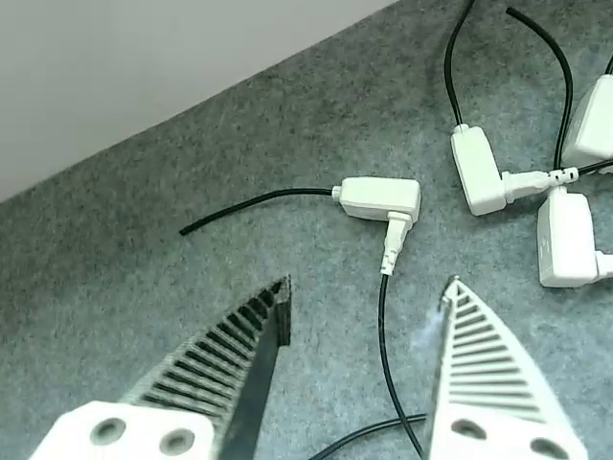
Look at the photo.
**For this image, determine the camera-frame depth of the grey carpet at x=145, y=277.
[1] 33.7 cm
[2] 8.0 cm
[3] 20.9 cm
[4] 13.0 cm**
1

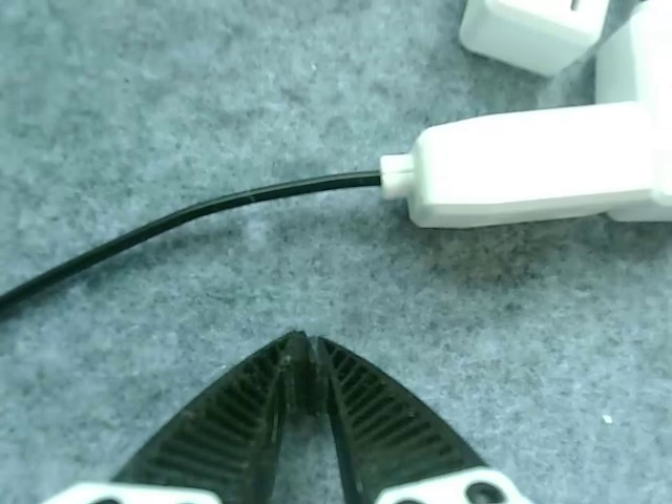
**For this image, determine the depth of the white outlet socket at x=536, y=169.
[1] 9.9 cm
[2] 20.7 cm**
1

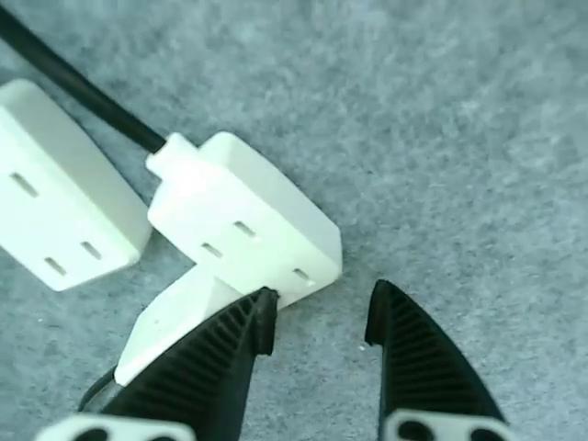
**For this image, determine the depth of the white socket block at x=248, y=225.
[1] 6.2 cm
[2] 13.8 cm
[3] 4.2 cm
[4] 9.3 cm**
2

